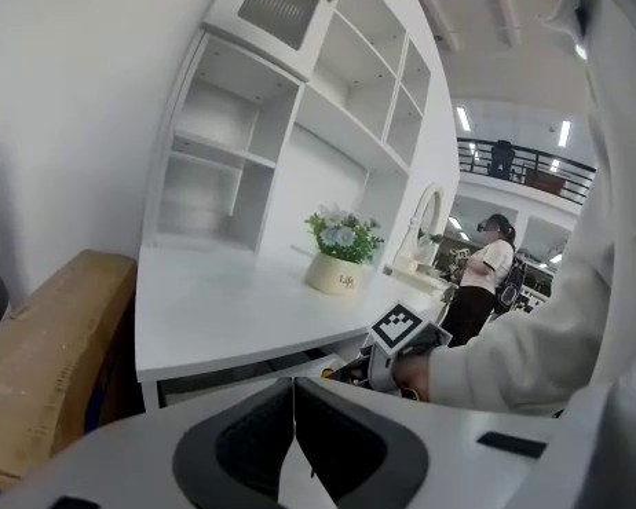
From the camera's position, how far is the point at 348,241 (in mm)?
401

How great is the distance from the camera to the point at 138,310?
0.575ft

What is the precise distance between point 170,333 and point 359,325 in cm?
28.3

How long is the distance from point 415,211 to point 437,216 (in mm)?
514

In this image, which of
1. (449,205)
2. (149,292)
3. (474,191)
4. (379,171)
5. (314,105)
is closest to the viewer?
(149,292)

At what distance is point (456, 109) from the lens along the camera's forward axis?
3.884m

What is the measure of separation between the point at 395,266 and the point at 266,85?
1573 mm

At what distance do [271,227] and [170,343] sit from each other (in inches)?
28.36

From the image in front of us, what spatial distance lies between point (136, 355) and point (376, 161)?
1.084 m

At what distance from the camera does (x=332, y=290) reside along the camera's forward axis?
0.431 meters

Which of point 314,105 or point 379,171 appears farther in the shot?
point 379,171

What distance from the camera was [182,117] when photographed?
1.641 feet

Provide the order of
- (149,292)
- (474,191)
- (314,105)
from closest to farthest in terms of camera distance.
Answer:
(149,292), (314,105), (474,191)

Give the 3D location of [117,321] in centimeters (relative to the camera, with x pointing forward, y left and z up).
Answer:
(29.3, 40.1, -12.6)

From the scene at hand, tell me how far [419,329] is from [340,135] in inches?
31.56

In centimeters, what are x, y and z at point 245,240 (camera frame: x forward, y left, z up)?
(59.3, 21.3, 4.6)

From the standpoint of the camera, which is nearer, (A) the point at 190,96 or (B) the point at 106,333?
(B) the point at 106,333

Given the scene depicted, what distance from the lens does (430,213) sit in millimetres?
2013

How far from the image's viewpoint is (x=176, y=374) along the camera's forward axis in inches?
5.35

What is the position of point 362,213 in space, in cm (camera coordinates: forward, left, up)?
(113.9, -24.6, 22.4)

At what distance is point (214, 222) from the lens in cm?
66.9

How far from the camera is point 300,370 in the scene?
35.3 cm

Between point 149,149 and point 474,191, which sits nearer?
point 149,149
